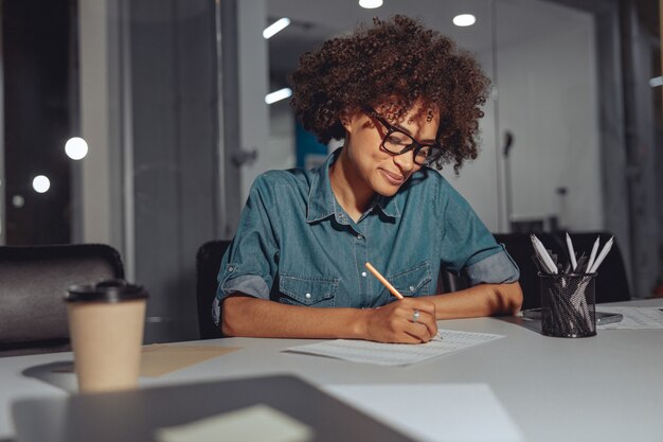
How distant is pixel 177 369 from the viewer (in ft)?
2.77

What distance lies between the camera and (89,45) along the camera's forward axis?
2904 mm

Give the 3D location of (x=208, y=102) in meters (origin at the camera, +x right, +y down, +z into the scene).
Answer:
(-0.62, -0.59, 3.23)

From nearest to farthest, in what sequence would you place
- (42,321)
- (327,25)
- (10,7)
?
(42,321) < (10,7) < (327,25)

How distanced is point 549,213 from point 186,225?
276 centimetres

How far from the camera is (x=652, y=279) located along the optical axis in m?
4.52

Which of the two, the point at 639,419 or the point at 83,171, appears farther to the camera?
the point at 83,171

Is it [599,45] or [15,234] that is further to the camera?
[599,45]

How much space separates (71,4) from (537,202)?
331 centimetres

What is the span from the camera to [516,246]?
1.77m

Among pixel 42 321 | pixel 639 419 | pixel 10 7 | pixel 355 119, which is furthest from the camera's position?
pixel 10 7

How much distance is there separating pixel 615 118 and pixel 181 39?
10.3ft

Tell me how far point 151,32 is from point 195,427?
296cm

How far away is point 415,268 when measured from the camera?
1508 millimetres

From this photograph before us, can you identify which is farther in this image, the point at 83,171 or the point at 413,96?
the point at 83,171

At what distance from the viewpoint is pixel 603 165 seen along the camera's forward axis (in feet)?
15.3

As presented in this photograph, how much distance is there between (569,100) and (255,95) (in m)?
2.55

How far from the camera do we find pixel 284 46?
6.02 meters

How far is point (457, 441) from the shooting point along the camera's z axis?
559 mm

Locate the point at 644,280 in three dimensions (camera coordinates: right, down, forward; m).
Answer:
(2.20, 0.42, 4.53)

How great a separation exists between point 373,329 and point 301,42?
4.59 metres

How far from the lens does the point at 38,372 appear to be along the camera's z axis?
2.79ft

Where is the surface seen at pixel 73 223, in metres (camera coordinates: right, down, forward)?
(-1.14, 0.01, 2.87)
